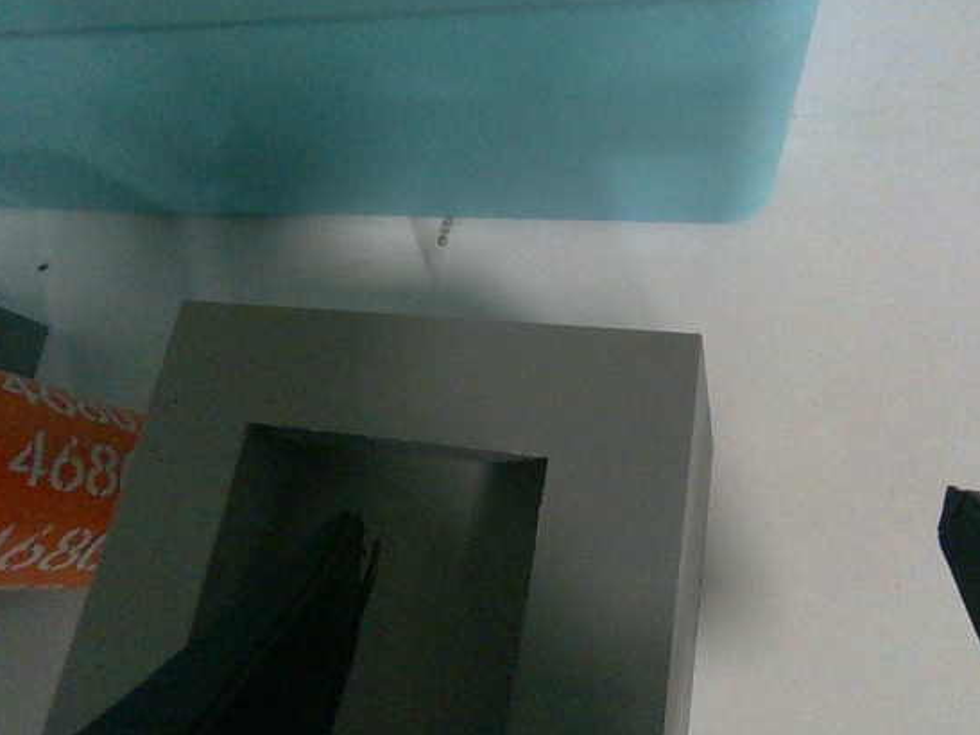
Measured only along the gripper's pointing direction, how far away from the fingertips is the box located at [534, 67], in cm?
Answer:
5.9 centimeters more.
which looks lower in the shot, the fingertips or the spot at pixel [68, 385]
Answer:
In the shot, the fingertips appear lower than the spot at pixel [68, 385].
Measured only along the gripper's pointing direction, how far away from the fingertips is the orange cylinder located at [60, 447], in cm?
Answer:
4.8 centimeters more.
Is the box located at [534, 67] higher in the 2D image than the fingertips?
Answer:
Yes.
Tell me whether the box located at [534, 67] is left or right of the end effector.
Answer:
From what I can see, left.
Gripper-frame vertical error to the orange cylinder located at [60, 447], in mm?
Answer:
It's 25 millimeters down in the gripper's frame.
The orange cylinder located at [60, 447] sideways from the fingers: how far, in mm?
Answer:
I'd say 119 millimeters left.
